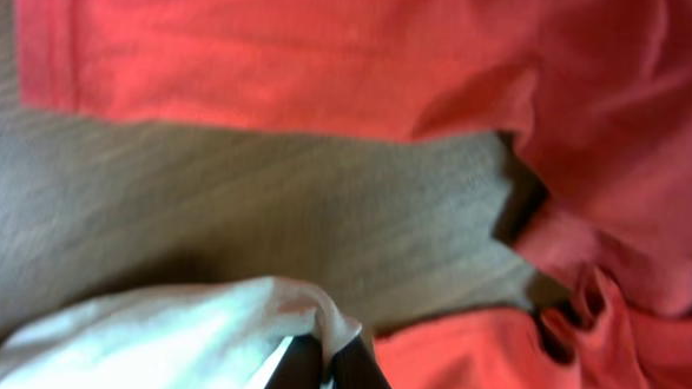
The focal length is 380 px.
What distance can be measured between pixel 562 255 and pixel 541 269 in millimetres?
13

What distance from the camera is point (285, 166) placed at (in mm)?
149

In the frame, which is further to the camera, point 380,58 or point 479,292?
point 479,292

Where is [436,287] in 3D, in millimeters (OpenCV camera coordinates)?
(42, 43, 180)

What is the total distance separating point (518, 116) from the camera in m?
0.147

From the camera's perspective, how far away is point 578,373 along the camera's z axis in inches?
7.17

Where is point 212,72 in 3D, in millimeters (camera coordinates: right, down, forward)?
(-46, -42, 131)

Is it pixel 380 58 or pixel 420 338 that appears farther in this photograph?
pixel 420 338

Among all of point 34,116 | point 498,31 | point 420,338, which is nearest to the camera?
point 34,116

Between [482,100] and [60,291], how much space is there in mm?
178

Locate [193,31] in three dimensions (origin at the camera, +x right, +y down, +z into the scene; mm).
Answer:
(-51, -54, 126)

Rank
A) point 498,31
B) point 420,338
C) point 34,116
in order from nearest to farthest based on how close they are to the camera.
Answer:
point 34,116 → point 498,31 → point 420,338

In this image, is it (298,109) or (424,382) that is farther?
(424,382)

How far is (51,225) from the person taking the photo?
134mm

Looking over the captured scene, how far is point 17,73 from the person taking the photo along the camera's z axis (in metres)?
0.120

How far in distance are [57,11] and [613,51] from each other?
0.183m

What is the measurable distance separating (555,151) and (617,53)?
0.133ft

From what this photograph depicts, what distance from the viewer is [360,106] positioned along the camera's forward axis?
0.479 ft

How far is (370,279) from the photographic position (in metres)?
0.170

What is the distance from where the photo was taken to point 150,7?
120mm

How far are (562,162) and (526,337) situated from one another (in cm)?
8.9

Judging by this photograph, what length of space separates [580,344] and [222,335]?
16.4cm

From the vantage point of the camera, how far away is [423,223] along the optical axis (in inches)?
6.66
